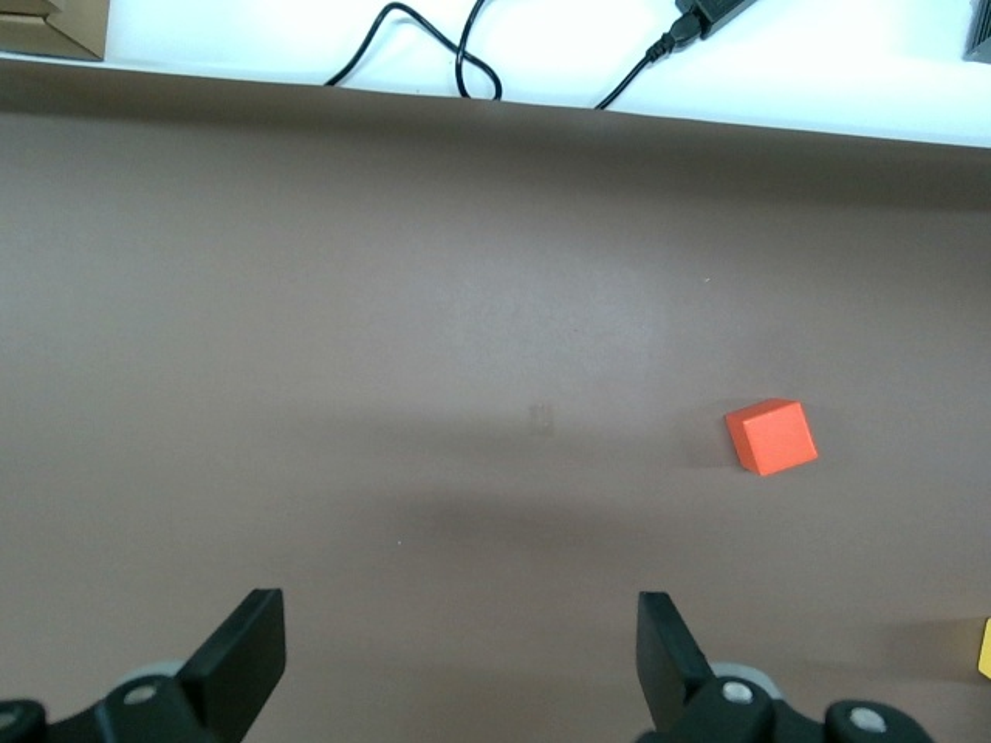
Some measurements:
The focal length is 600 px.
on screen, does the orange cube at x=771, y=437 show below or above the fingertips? above
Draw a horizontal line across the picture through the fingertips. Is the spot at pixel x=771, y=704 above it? no
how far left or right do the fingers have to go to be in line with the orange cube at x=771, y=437 right 232 millimeters
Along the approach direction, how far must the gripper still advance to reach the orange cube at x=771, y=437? approx. 326 millimeters
